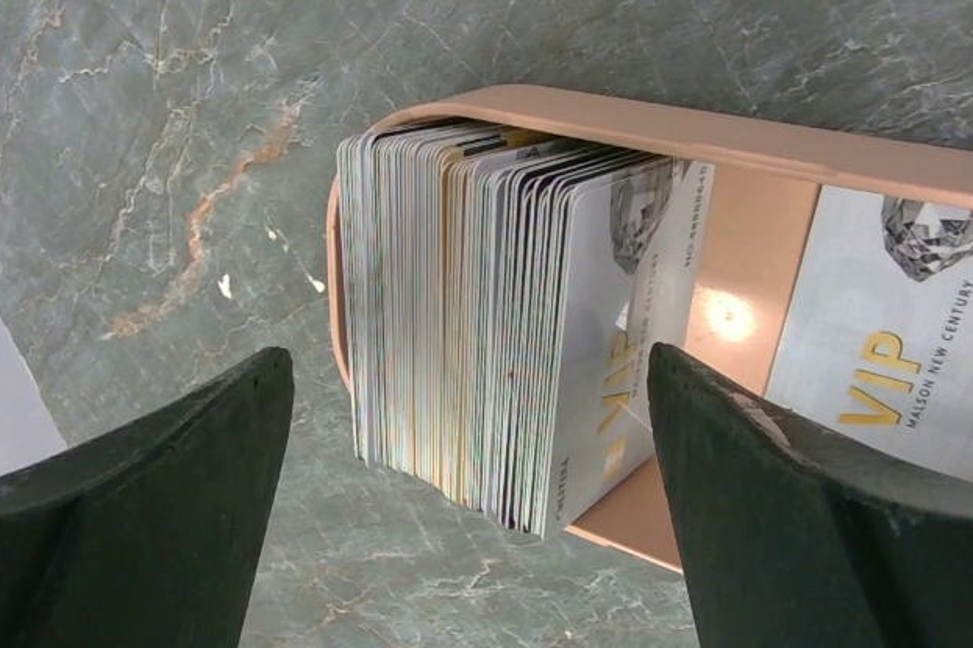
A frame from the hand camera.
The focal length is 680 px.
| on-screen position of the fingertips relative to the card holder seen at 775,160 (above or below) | below |
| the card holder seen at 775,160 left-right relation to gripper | right |
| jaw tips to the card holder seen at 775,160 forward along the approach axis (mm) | 8 |
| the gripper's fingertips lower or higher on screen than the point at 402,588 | higher |
